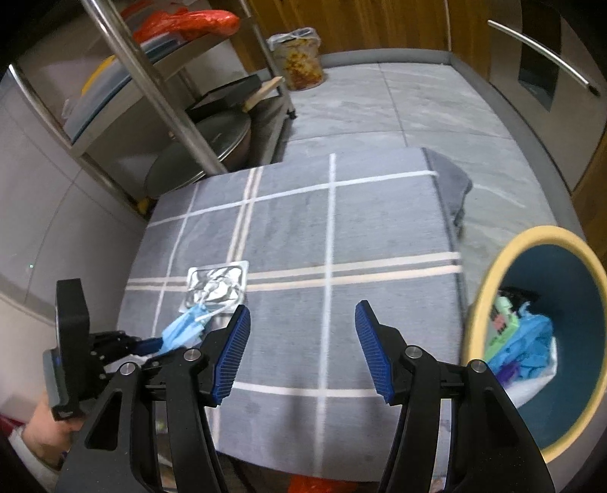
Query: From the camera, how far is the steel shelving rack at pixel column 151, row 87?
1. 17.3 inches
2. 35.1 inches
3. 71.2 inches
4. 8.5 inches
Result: 4
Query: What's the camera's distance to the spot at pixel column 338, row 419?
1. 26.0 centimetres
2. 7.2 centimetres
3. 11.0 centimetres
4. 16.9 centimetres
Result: 4
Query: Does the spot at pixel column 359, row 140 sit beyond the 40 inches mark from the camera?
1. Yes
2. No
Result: 2
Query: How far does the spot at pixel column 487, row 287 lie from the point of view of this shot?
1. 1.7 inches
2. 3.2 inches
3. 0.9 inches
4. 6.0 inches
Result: 4
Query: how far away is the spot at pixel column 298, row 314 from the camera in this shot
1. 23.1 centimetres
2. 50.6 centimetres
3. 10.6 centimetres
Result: 1
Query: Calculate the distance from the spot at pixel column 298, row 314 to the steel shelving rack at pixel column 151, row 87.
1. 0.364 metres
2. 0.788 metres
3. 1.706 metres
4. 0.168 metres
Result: 1
